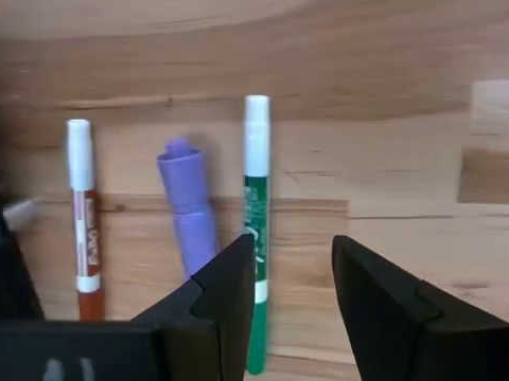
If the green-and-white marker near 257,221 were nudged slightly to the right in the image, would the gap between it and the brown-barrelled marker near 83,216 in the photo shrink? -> No.
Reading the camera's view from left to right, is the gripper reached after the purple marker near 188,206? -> Yes.
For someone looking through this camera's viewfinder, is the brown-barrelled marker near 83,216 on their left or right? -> Left.
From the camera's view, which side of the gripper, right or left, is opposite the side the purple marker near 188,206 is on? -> Right.
